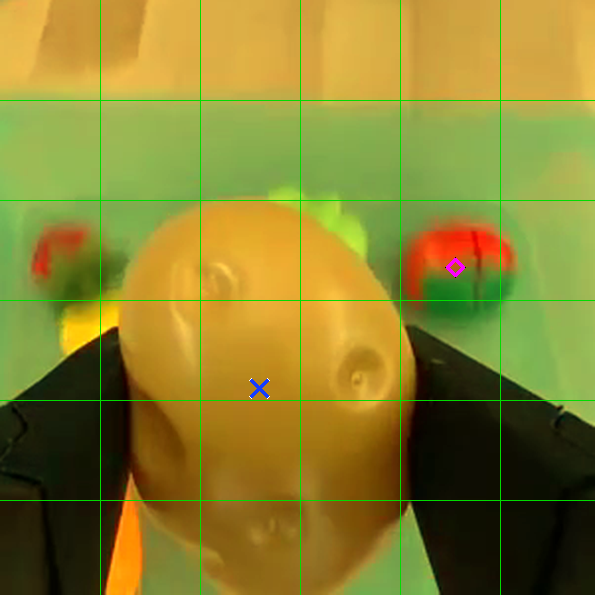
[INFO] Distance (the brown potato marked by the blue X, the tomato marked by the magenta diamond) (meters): 0.19
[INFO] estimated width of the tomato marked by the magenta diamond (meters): 0.04
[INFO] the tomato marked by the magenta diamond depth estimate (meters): 0.24
